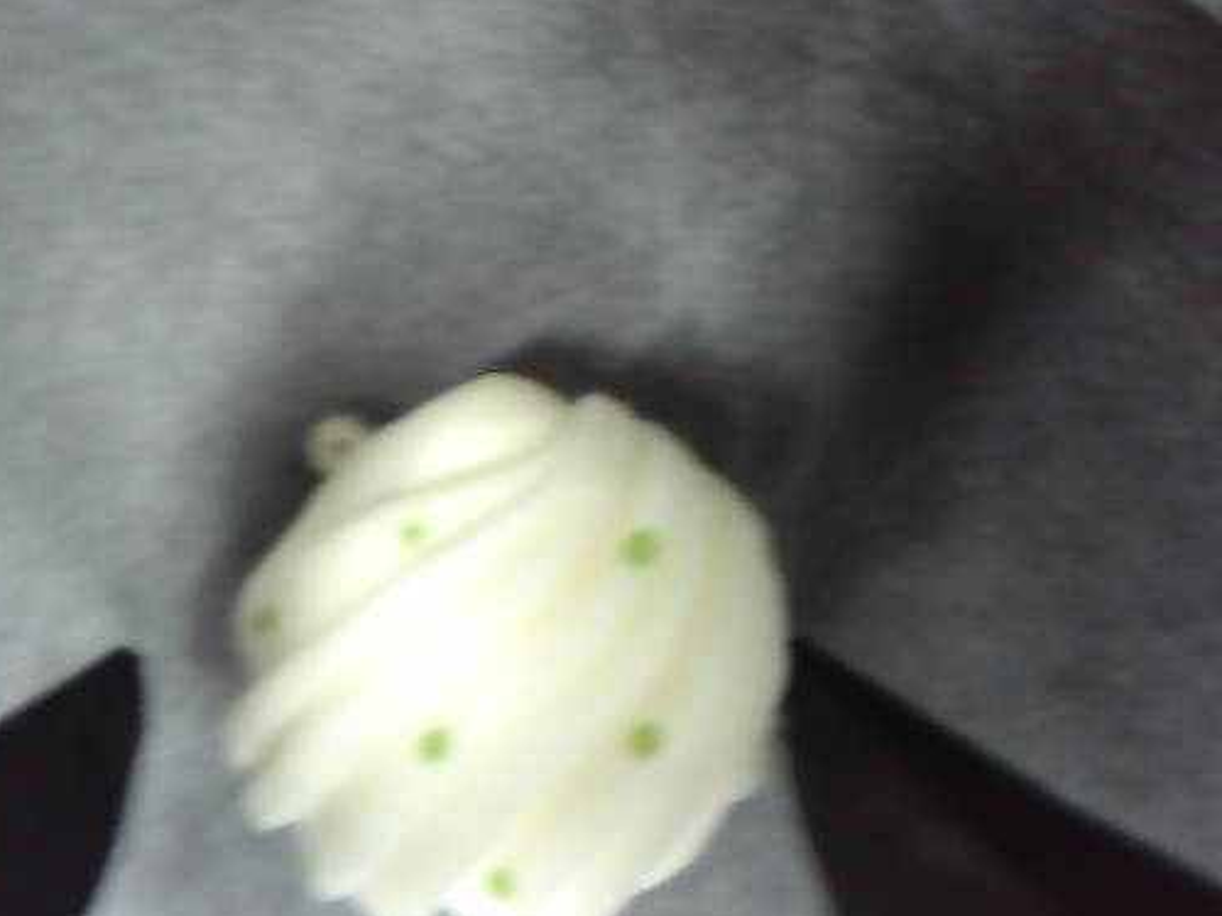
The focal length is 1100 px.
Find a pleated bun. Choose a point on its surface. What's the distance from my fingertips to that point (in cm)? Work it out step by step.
Where the fingertips would meet: at (466, 683), depth ≈ 12.3 cm
Pleated bun: at (513, 655), depth ≈ 9.8 cm
Ahead = object depth - fingertip depth = 9.8 - 12.3 = -2.5 cm
Right of the fingertips ≈ 0.4 cm
Down from the fingertips ≈ -0.8 cm
Straight-line distance = √(ahead² + right² + down²) = √((-2.5)² + 0.4² + (-0.8)²) = 2.7 cm
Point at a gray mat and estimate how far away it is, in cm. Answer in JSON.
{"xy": [25, 202], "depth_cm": 12.2}
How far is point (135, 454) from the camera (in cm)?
12.6
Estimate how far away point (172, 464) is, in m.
0.126
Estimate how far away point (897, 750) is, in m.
0.096
